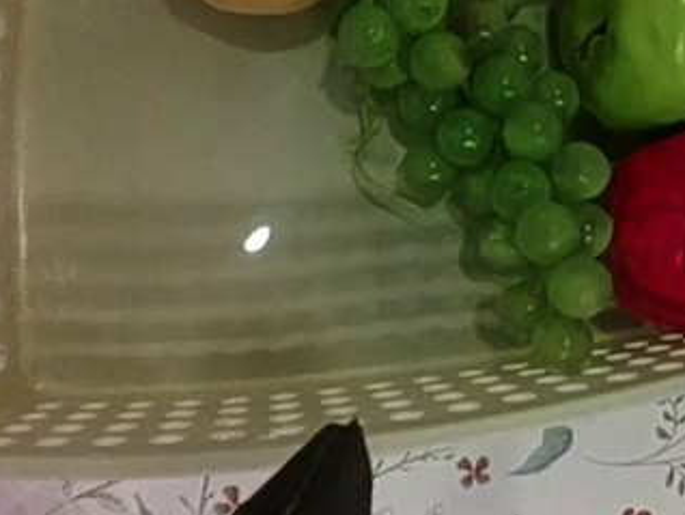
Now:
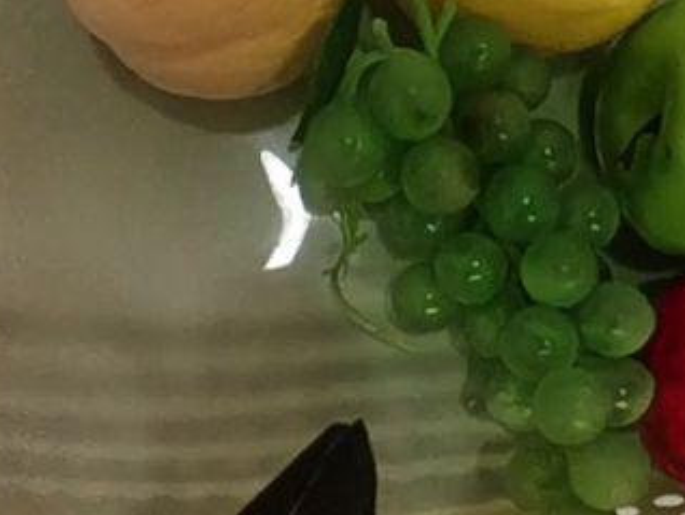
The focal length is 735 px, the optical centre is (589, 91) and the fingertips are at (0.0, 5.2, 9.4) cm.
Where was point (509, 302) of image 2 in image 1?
[495, 163]
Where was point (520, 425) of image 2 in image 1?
[507, 260]
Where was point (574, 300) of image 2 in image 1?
[545, 154]
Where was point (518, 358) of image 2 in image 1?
[503, 202]
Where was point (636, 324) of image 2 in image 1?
[595, 171]
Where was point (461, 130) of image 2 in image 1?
[455, 27]
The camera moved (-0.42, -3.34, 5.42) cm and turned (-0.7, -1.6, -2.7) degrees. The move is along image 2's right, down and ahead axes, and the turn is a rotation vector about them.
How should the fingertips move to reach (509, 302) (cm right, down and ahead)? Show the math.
In image 1: (495, 163)
Lens distortion: small
With the camera's turn undone = (495, 163) rotated by (0.7, 1.6, 2.7) degrees = (513, 150)
Disparity in y = 150 - 302 = -152 px
Pixels from centre = 150 - 91 = 59 px
Depth = (focal length * move down - pixels from centre * move ahead) / disparity = (735 * (-3.34) - 59 * 5.42) / (-152) = (-2454.9 - 319.78) / (-152) = -2774.68 / (-152) = 18.3 cm
Right of the camera ~ -2.1 cm
Down from the camera ~ 5.4 cm
Offset = (right, down, depth) - fingertips = (-2.1, 5.4, 18.3) - (0.0, 5.2, 9.4) = (-2.1, 0.2, 8.9) cm
If I closed now, would that point be between the fingertips? no
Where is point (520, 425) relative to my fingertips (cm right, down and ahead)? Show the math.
In image 1: (507, 260)
Lens distortion: too large to triangulate
Depth by eye ~ 16.3 cm
Right of the camera ~ -1.7 cm
Down from the camera ~ 8.0 cm
Offset = (right, down, depth) - fingertips = (-1.7, 8.0, 16.3) - (0.0, 5.2, 9.4) = (-1.7, 2.8, 6.9) cm
If I closed now, would that point be between the fingertips? no
